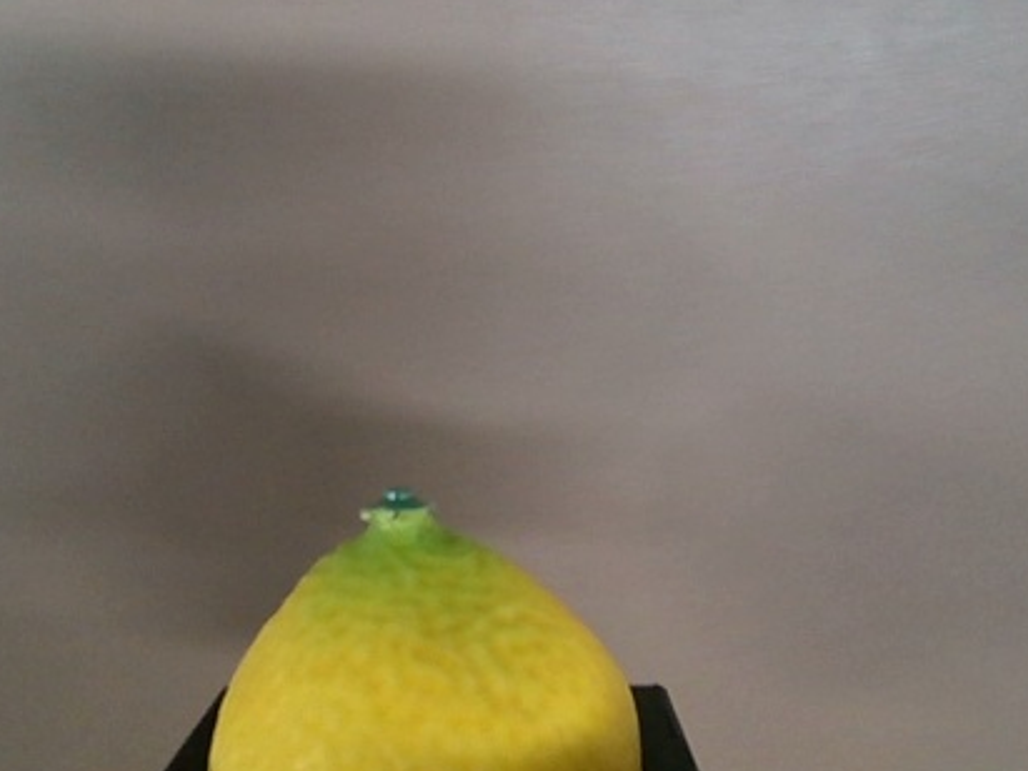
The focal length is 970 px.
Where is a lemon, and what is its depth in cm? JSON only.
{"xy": [428, 754], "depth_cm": 10.6}
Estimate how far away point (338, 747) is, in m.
0.107
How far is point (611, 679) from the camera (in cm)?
13.0
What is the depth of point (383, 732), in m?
0.107
